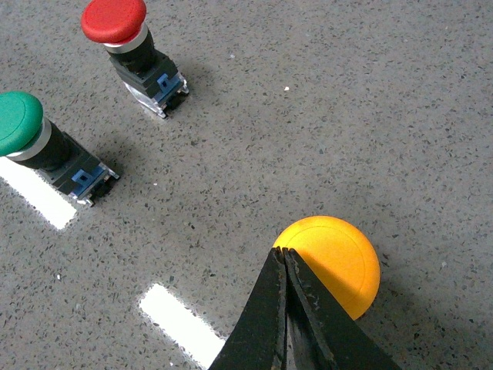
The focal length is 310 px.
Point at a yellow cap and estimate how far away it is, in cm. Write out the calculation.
Location: (333, 247)
Opposite edges: (298, 221), (376, 292)
Size in pixels = √((376 − 298)² + (292 − 221)²) = 105 px
Actual size ≈ 3.6 cm
Depth = focal length × actual size ÷ size in pixels = 310 × 3.6 ÷ 105 = 10.6 cm
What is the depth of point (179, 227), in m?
0.201
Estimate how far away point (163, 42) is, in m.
0.264
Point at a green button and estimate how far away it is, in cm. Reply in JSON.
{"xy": [21, 109], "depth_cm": 15.4}
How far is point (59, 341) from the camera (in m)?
0.185
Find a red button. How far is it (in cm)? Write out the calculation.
Location: (108, 21)
Opposite edges: (81, 21), (142, 21)
Size in pixels = 142 − 81 = 61 px
Actual size ≈ 3.5 cm
Depth = focal length × actual size ÷ size in pixels = 310 × 3.5 ÷ 61 = 17.8 cm
